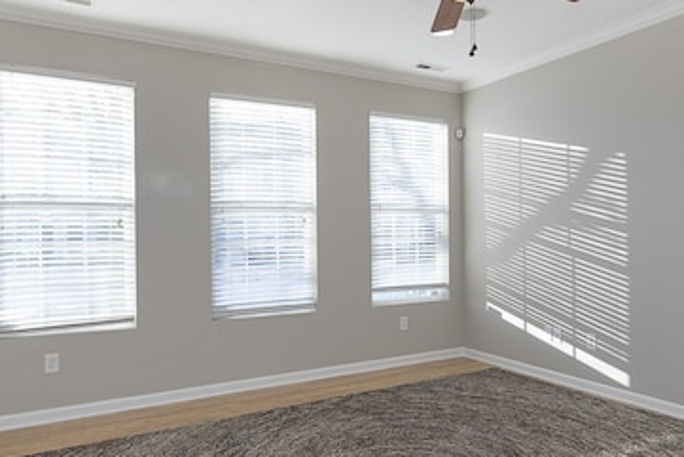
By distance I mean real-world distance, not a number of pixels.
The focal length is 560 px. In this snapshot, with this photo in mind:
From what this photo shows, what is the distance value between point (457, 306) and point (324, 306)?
1.48 m

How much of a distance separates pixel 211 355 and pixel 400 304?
1.79 meters

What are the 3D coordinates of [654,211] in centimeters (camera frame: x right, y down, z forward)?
(215, -12, 368)

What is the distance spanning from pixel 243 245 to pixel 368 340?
4.73ft

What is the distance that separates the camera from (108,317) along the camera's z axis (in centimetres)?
407

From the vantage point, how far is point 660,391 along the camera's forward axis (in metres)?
3.67

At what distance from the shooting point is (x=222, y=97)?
14.6 feet

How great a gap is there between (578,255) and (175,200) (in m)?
3.11

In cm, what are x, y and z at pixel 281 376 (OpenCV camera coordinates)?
(-49, 122, 463)

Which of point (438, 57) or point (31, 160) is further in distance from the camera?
point (438, 57)

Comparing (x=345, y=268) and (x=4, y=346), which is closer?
(x=4, y=346)

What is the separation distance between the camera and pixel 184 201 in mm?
4271

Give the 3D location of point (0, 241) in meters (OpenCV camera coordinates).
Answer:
(-2.21, 0.09, 3.77)

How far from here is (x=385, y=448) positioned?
3.24m

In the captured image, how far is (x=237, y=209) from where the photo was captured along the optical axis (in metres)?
4.50

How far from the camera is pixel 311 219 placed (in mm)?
4819

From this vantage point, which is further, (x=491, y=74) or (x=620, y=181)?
(x=491, y=74)

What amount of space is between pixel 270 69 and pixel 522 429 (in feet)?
10.9

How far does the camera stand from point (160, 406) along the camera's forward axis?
4118 millimetres

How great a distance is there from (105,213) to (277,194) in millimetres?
1306

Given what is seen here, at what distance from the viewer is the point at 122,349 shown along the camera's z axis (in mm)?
4070
